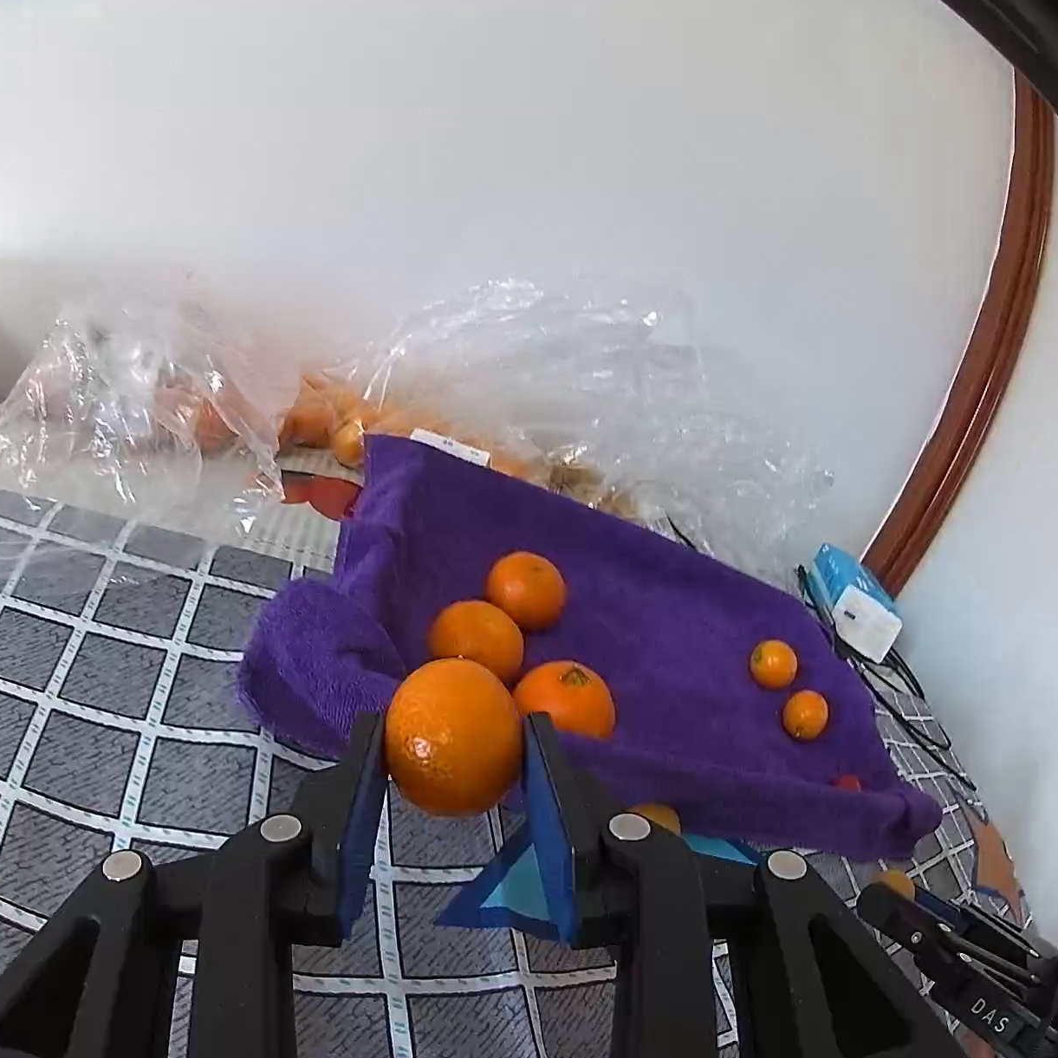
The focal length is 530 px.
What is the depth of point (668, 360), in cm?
41.3
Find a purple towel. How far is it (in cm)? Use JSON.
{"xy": [670, 625], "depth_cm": 32.7}
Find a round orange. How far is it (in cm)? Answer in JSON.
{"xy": [453, 746], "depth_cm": 10.1}
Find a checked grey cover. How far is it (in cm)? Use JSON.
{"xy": [6, 671], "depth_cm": 14.4}
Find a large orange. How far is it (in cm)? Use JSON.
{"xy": [472, 629], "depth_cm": 21.3}
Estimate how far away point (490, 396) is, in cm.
38.5
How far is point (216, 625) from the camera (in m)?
0.202
